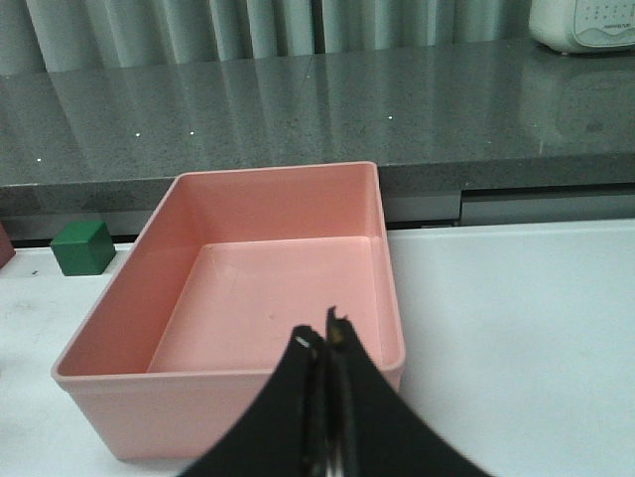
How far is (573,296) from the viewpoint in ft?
1.633

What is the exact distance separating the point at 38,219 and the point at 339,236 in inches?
15.58

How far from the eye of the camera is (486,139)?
625mm

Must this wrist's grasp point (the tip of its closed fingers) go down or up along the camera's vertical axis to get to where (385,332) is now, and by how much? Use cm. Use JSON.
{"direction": "down", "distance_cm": 5.6}

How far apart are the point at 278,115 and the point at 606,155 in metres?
0.454

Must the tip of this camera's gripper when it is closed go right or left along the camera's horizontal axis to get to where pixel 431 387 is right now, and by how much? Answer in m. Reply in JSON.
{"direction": "right", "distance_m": 0.096}

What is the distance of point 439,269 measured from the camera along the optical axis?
0.552 m

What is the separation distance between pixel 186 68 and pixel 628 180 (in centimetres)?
88.6

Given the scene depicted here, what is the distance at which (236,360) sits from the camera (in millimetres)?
455

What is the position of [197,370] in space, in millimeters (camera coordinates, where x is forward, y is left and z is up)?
(450, 107, -131)

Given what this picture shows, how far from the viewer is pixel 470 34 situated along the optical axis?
3.620ft

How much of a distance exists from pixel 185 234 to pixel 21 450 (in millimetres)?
261

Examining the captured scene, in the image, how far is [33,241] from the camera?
0.671m

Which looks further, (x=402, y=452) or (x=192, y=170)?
(x=192, y=170)

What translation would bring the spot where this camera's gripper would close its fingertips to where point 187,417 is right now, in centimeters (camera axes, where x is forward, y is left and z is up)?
(22.7, 9.2, -10.1)

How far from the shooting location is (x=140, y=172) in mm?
623

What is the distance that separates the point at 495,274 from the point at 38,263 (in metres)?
0.561

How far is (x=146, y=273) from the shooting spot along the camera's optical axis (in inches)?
18.46

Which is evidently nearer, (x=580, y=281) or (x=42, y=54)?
(x=580, y=281)

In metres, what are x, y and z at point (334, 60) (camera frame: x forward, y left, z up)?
(1.050, -0.044, 0.357)

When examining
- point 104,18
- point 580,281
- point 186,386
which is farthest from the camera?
point 104,18

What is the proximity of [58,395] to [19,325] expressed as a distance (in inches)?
5.24

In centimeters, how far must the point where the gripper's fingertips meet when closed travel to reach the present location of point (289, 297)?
41.4

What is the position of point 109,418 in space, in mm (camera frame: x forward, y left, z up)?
(348, 145, -135)

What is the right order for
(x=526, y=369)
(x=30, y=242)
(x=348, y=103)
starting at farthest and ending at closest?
(x=348, y=103), (x=30, y=242), (x=526, y=369)

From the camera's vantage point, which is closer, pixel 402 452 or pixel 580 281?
pixel 402 452

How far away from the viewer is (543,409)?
1.280ft
